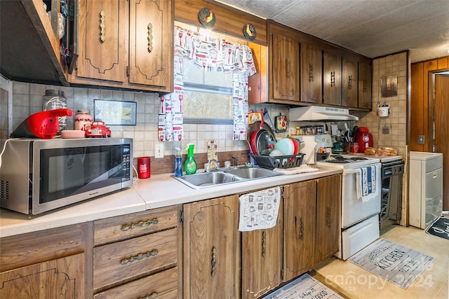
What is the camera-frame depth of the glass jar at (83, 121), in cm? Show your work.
Edge pixels: (83, 109), (83, 130)
True size across the line of sight ≈ 13.2 cm
Apparent size = 130 − 109 = 21 px
Focal length ≈ 220 px
Depth = focal length × true size / apparent size = 220 × 13.2 / 21 = 138.3 cm
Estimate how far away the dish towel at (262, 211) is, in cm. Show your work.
Edge pixels: (260, 190), (260, 229)
True size across the line of sight ≈ 27.7 cm
Apparent size = 229 − 190 = 39 px
Depth = focal length × true size / apparent size = 220 × 27.7 / 39 = 156.3 cm
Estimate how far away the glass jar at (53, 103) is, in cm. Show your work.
Edge pixels: (59, 89), (58, 135)
True size across the line of sight ≈ 28.1 cm
Apparent size = √((59 − 58)² + (135 − 89)²) = 46 px
Depth = focal length × true size / apparent size = 220 × 28.1 / 46 = 134.4 cm
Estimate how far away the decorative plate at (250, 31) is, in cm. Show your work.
Edge pixels: (249, 23), (249, 40)
True size across the line of sight ≈ 15.7 cm
Apparent size = 40 − 23 = 17 px
Depth = focal length × true size / apparent size = 220 × 15.7 / 17 = 203.2 cm
